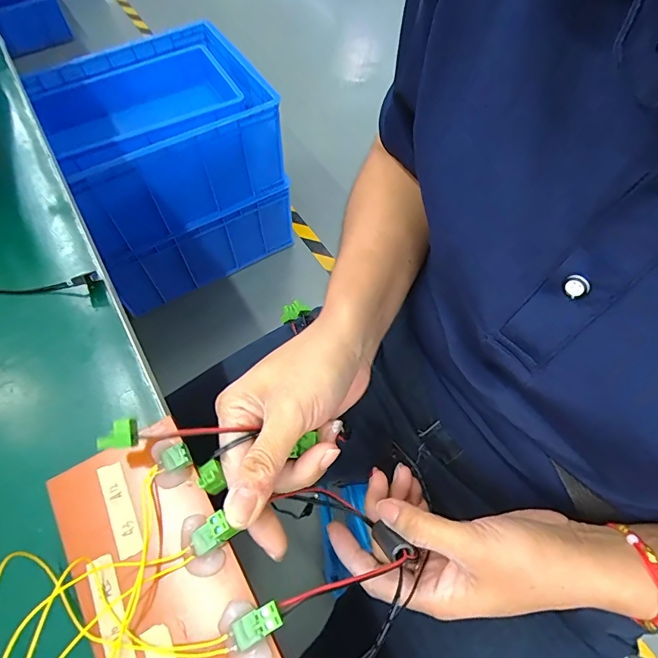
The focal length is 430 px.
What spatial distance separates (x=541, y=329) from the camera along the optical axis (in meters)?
0.22

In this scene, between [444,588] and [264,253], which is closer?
[444,588]

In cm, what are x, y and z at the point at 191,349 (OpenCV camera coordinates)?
(-38.3, 5.8, 119.3)

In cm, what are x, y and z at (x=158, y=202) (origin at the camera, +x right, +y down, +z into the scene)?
(-37.6, -27.7, 94.2)

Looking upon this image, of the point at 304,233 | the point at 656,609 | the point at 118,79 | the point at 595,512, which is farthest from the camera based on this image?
the point at 304,233

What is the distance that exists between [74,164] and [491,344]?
2.870ft

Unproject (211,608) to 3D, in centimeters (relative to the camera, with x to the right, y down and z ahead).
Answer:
(-5.7, 13.5, 20.7)

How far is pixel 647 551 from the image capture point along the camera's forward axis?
0.24m

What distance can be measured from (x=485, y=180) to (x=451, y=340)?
0.13 metres

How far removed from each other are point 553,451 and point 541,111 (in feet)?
0.64

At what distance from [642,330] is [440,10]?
18.7 cm

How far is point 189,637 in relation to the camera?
0.20 meters

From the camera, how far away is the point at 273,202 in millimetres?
1123

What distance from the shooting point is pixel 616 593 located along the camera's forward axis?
0.764 ft

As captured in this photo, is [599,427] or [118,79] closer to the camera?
[599,427]

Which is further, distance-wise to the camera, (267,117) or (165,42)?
(165,42)

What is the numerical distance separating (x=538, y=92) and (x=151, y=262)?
99.7cm

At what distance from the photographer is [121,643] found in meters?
0.20

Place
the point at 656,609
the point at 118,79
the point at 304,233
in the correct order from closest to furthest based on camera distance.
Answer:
the point at 656,609
the point at 118,79
the point at 304,233

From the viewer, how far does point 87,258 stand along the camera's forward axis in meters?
0.33

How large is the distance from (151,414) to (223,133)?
77.7cm

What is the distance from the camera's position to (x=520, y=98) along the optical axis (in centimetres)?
19.8

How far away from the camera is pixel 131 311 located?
1.11m
